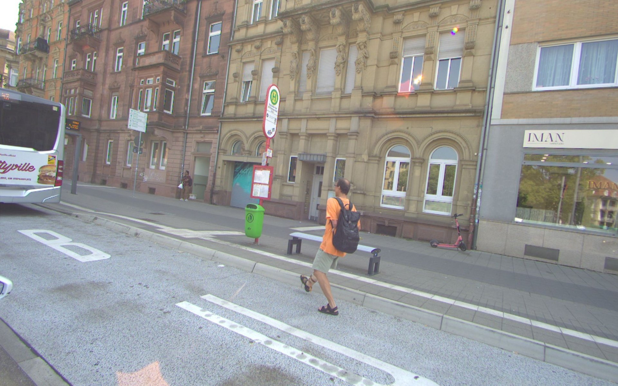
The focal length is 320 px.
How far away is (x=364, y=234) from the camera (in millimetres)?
3862

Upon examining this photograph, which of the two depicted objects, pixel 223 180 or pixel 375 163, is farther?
pixel 223 180

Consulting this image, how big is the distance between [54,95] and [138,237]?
3290 centimetres

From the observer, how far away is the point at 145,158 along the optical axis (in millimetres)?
21832

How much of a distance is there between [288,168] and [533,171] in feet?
38.7

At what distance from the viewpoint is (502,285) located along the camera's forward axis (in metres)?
6.37

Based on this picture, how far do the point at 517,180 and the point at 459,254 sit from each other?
341 cm

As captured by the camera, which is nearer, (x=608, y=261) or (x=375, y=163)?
(x=608, y=261)

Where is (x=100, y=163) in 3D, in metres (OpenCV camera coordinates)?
(-16.84, -2.93, 25.53)

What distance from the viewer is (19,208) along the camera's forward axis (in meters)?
9.43

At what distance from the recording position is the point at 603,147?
9622mm

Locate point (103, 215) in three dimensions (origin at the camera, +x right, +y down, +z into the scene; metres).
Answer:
(-5.72, 0.38, 8.76)

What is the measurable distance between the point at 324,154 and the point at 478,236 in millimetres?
6934

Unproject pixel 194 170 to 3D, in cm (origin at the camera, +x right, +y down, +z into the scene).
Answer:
(-723, -186, 1987)

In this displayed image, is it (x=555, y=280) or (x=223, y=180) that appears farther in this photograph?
(x=223, y=180)

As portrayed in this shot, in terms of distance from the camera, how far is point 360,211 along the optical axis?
4177 mm

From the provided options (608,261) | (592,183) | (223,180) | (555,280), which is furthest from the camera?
(223,180)

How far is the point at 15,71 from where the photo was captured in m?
37.0

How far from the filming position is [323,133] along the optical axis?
47.8 ft

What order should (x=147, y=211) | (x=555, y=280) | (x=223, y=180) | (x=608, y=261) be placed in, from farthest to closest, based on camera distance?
(x=223, y=180), (x=147, y=211), (x=608, y=261), (x=555, y=280)

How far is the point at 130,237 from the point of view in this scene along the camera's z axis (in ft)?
23.4

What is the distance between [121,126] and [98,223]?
19.3m

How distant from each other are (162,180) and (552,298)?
20.8 meters
